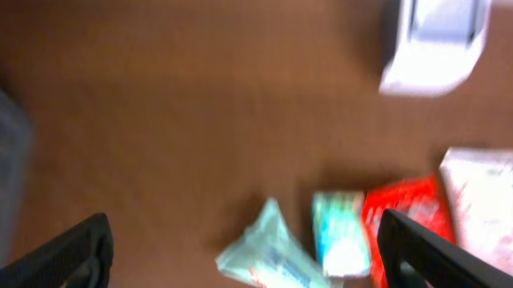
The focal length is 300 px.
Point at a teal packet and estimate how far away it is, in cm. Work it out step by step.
Position in the image: (337, 228)
Endpoints: (314, 237), (364, 231)
Apparent span = √((364 − 314)² + (237 − 231)²) = 50 px
True span ≈ 5.1 cm
Depth = focal length × true span / apparent span = 300 × 5.1 / 50 = 30.6 cm
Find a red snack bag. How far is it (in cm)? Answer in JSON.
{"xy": [412, 196], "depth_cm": 31.6}
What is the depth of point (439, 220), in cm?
31.6
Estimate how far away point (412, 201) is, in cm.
31.4
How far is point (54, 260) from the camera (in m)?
0.070
